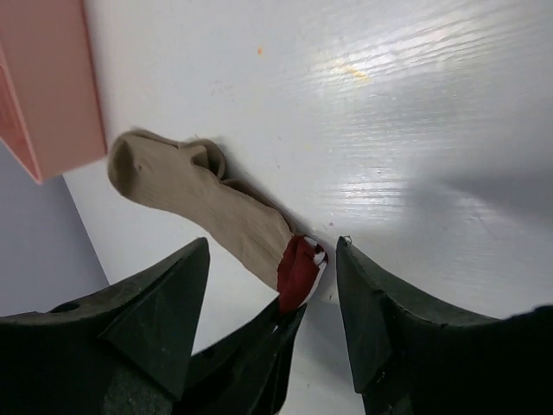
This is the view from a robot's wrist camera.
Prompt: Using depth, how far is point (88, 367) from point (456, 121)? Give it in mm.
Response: 161 mm.

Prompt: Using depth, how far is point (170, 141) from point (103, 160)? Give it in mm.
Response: 200 mm.

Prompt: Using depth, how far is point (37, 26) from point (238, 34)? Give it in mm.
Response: 239 mm.

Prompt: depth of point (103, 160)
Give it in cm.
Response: 47.1 cm.

